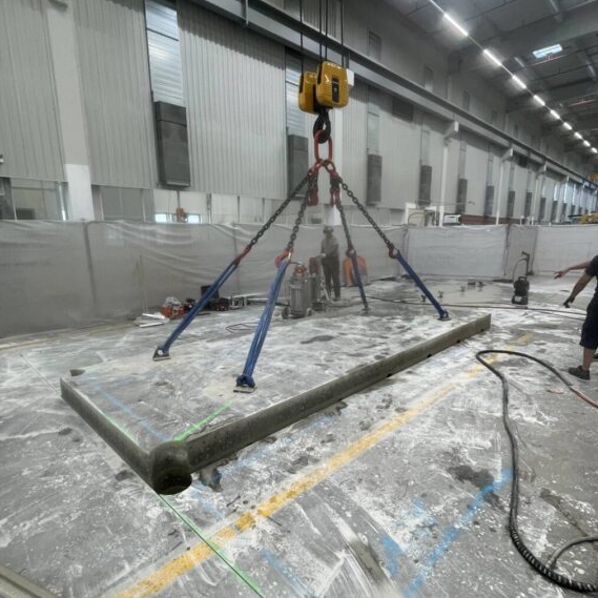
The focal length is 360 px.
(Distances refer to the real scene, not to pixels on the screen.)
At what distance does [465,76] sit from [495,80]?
8.44ft

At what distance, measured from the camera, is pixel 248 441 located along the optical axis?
2593mm

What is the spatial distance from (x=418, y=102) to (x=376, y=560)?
16.9m

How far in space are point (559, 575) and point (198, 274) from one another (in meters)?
7.43

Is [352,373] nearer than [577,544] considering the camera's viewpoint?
No

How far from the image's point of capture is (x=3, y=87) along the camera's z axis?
6.47 m

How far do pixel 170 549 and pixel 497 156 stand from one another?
25557 millimetres

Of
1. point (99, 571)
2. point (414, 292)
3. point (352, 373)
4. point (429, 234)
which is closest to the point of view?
point (99, 571)

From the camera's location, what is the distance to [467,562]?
163 cm

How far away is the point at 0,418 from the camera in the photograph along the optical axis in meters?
2.98

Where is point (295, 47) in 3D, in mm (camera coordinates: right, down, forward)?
(-103, -7380, 10911)

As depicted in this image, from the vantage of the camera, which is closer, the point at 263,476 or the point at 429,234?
the point at 263,476

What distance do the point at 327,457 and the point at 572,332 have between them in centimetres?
533

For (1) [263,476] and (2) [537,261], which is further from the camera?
(2) [537,261]

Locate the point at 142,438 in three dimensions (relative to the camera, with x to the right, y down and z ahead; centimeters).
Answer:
(-104, 93, 229)

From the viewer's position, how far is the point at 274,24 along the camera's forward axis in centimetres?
994

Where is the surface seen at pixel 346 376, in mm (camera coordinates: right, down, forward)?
(444, 740, 3328)

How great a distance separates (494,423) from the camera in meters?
2.91

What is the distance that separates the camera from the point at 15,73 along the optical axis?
21.6 ft

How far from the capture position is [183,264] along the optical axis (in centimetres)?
766

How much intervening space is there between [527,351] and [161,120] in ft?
28.0

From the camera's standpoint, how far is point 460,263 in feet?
40.4

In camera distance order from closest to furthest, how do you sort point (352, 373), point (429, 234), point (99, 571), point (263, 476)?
point (99, 571) → point (263, 476) → point (352, 373) → point (429, 234)
